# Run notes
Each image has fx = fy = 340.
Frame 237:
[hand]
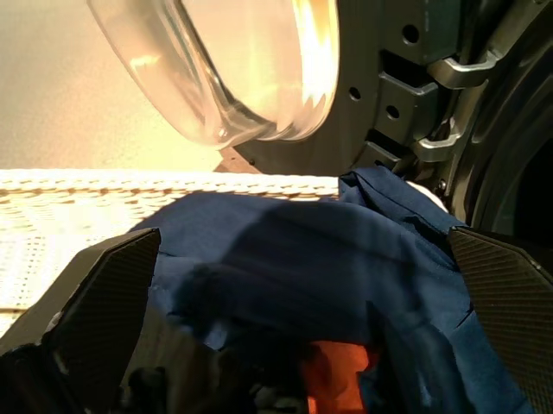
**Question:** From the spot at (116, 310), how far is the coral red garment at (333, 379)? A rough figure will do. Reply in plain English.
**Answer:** The straight-line distance between the spot at (116, 310) and the coral red garment at (333, 379) is 14 centimetres.

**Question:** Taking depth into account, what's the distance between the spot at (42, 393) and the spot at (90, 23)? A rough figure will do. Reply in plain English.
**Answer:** The spot at (42, 393) and the spot at (90, 23) are 135 centimetres apart.

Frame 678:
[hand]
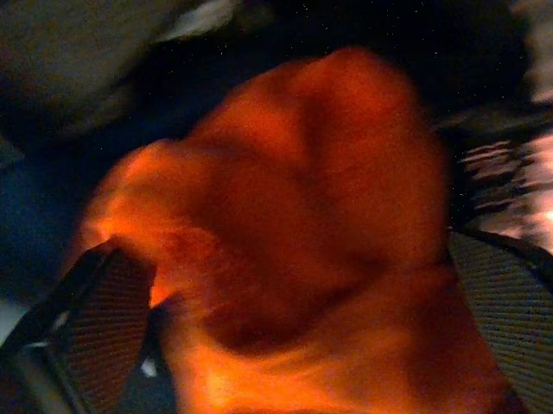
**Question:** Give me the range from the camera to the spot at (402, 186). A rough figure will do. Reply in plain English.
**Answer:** The range from the camera to the spot at (402, 186) is 10 centimetres.

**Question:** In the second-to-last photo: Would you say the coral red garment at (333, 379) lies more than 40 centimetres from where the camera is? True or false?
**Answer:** False.

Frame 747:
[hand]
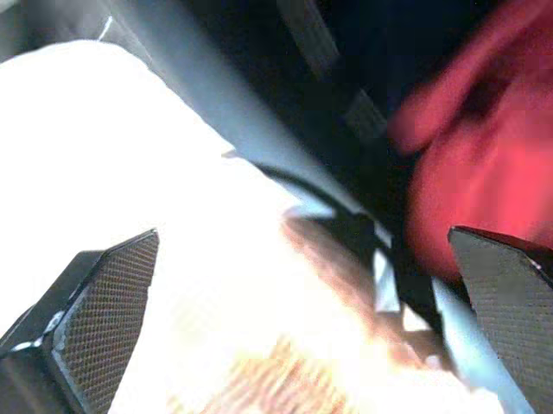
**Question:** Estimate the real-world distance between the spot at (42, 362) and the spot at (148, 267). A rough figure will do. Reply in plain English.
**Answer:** The direct distance between the spot at (42, 362) and the spot at (148, 267) works out to 5 centimetres.

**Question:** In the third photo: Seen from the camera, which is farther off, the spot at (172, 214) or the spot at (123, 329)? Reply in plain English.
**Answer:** Out of the spot at (172, 214) and the spot at (123, 329), the one further from the camera is the spot at (172, 214).

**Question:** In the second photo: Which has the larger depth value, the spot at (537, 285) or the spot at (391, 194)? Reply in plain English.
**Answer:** Between the spot at (537, 285) and the spot at (391, 194), the object deeper in the scene is the spot at (391, 194).

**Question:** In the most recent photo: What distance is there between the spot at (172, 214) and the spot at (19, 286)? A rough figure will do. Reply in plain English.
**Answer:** The estimated distance from the spot at (19, 286) to the spot at (172, 214) is 9 centimetres.

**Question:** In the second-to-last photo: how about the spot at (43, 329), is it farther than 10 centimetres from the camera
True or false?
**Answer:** False.

